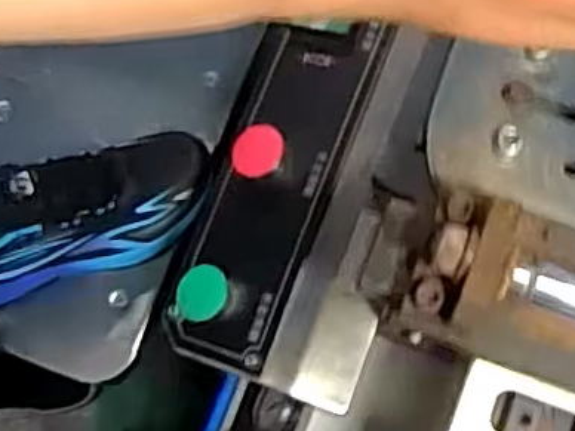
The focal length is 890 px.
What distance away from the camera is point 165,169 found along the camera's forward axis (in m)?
0.752

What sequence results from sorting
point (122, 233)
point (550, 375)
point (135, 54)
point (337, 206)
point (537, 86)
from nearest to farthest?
point (550, 375) < point (537, 86) < point (337, 206) < point (122, 233) < point (135, 54)

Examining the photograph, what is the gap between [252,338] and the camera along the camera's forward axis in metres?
0.617

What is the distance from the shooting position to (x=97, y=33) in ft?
0.994

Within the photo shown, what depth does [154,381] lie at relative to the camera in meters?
1.388

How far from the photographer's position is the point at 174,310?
64.2cm

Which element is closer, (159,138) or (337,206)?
(337,206)

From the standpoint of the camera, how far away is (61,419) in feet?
4.559

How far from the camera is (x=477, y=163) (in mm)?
529

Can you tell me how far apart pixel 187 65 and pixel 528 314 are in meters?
0.464

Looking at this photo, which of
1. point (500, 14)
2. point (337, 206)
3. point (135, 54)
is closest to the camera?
point (500, 14)

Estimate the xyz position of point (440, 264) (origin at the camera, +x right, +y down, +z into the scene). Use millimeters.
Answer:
(76, 24, 443)

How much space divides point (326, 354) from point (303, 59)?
226 mm

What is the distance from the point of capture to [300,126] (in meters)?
0.673

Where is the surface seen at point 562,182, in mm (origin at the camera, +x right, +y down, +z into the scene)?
(162, -19, 521)

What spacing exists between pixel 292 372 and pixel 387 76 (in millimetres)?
218

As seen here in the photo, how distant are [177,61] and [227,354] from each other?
1.071ft

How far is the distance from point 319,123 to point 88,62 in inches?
10.93

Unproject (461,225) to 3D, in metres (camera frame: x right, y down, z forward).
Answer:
(0.087, 0.005, 0.446)

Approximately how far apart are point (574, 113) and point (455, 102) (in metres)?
0.071

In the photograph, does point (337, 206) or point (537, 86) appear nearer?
point (537, 86)

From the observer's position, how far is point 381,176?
24.54 inches
